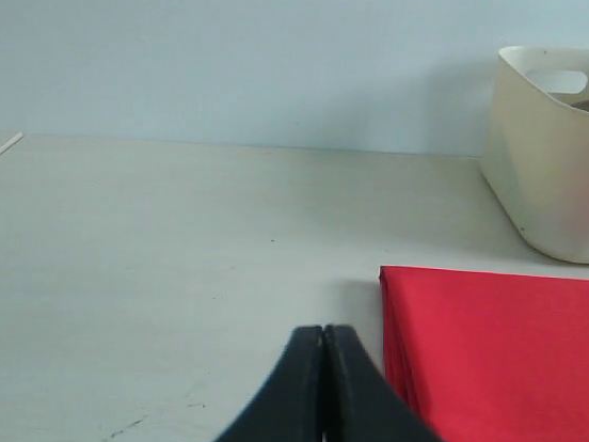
which direction should the robot hand go, and how much, to face the cloth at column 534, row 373 straight on
A. left: 13.5 cm, up: 13.6 cm B. left: 13.5 cm, down: 13.6 cm C. right: 13.5 cm, down: 13.6 cm D. right: 13.5 cm, up: 13.6 cm

C

how far in front of the tool tip is the cloth, along the approach
A. 8.3 cm B. 18.3 cm

B

